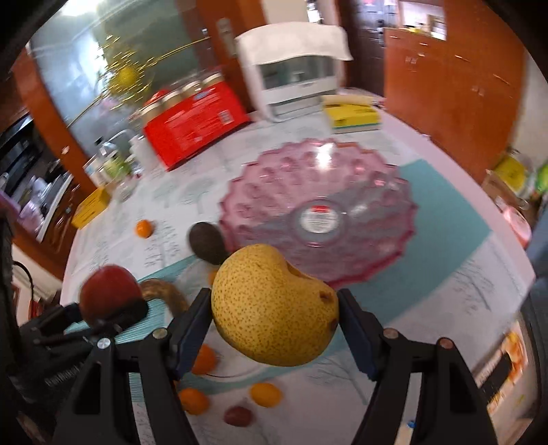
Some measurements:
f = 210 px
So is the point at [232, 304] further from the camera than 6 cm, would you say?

Yes.

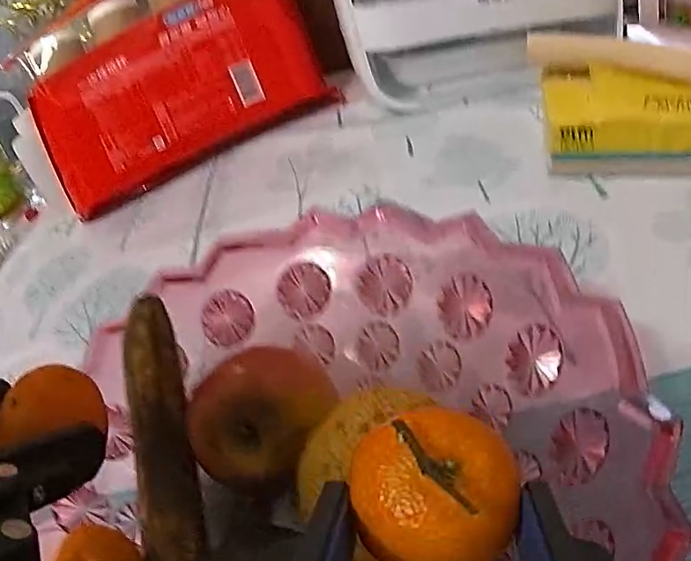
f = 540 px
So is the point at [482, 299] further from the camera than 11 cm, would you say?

Yes.

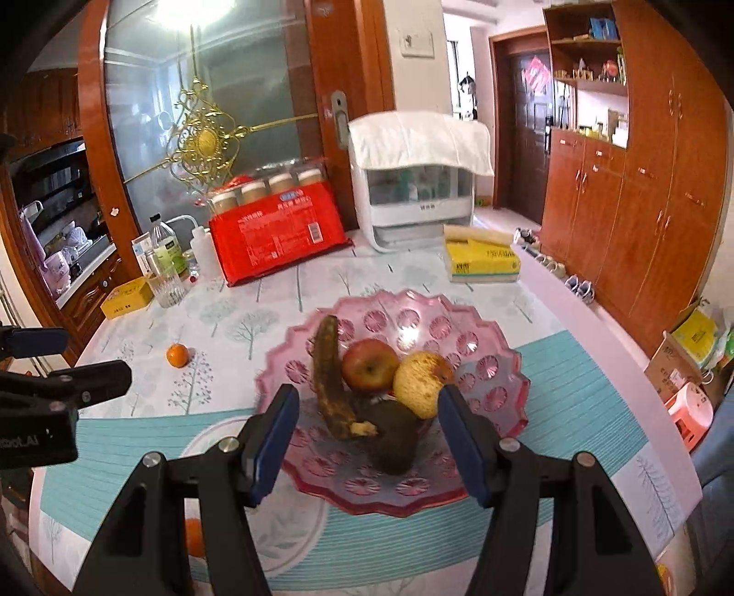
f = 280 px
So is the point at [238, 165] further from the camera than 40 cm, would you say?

Yes.

